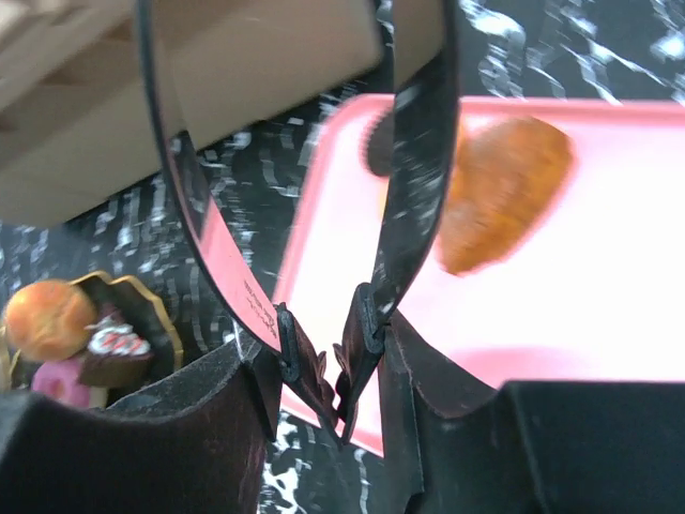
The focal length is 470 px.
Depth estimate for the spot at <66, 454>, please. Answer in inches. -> approximately 1.5 in
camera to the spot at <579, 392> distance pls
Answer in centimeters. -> approximately 3.5 cm
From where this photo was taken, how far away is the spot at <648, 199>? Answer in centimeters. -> approximately 23.2 cm
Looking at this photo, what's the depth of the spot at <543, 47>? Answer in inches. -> approximately 10.9 in
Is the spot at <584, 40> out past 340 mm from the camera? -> no
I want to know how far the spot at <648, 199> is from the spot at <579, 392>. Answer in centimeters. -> approximately 24.4 cm
